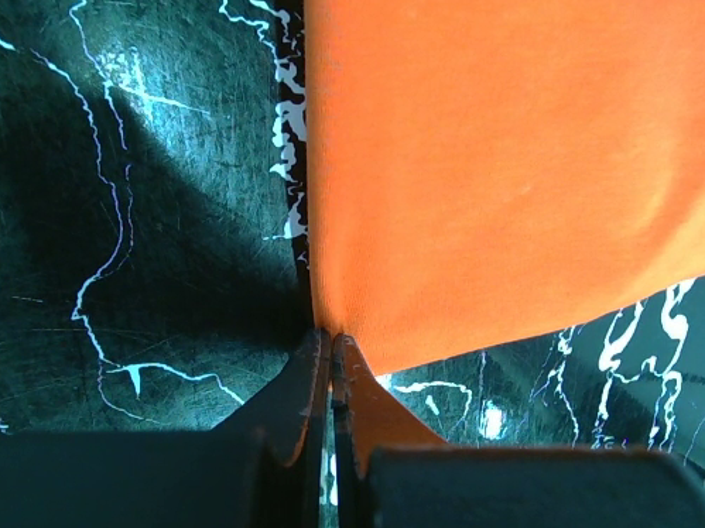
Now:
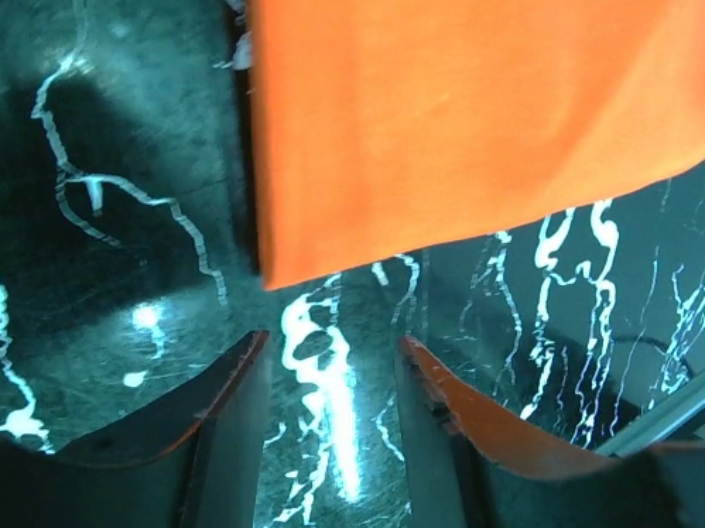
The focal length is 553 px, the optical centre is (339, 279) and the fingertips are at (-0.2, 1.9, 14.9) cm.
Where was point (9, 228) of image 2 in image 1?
[50, 424]
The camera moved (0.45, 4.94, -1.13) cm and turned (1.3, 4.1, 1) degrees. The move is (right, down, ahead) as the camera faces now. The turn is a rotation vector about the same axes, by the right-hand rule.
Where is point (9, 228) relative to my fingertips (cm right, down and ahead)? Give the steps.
In image 1: (50, 424)
Lens distortion: small
Without the rotation = (50, 424) rotated by (-1.3, -4.1, -1) degrees = (-2, 449)
Disparity in y = 449 - 228 = 221 px
Pixels from centre = 449 - 279 = 170 px
Depth = (focal length * move down - pixels from centre * move ahead) / disparity = (553 * 4.94 - 170 * (-1.13)) / 221 = (2731.82 - (-192.1)) / 221 = 2923.92 / 221 = 13.2 cm
Right of the camera = (x - centre x) * depth / focal length = (9 - 339) * 13.2 / 553 = -7.9 cm
Down from the camera = (y - centre y) * depth / focal length = (228 - 279) * 13.2 / 553 = -1.2 cm
From the fingertips = (right, down, depth) - fingertips = (-7.9, -1.2, 13.2) - (-0.2, 1.9, 14.9) = (-7.7, -3.1, -1.7) cm
Would the fingertips close on that exact spot? no
